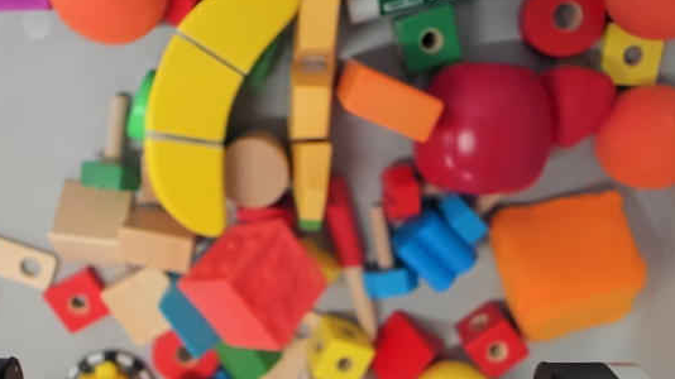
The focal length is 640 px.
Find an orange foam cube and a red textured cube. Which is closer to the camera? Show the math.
Orange foam cube: pixel (566, 262), depth: about 39.5 cm
Red textured cube: pixel (253, 281), depth: about 35.6 cm
Compare the depths: 35.6 < 39.5
Answer: red textured cube
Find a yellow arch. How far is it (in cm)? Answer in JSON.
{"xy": [202, 94], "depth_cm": 33.1}
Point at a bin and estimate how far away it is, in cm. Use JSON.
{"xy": [6, 132], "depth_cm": 40.6}
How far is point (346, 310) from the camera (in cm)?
44.7
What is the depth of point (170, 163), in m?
0.335
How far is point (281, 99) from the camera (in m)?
0.400
